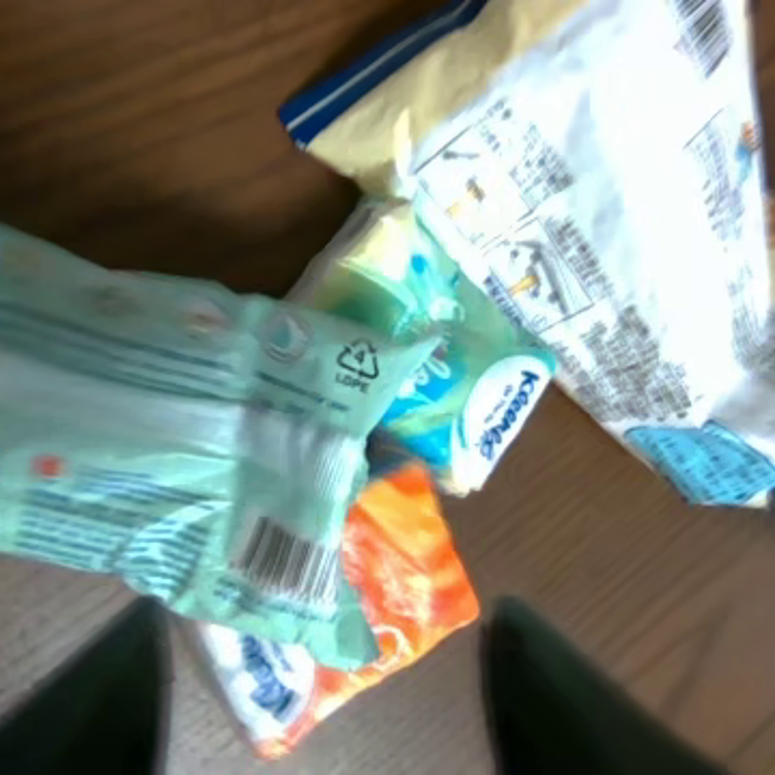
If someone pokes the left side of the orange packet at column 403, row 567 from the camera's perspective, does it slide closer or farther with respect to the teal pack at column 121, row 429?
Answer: Farther.
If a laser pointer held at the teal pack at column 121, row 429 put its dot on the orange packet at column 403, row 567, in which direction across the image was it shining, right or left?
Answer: Right.
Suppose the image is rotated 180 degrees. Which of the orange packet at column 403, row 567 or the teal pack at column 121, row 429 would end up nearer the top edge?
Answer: The orange packet.
